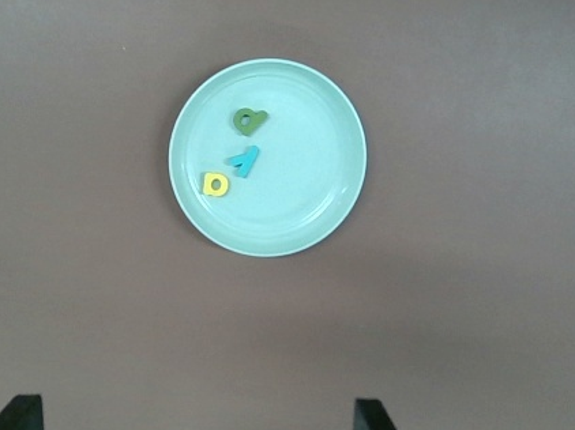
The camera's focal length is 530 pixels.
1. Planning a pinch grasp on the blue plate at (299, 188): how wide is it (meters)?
0.197 m.
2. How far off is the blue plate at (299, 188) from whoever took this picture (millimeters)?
557 mm.
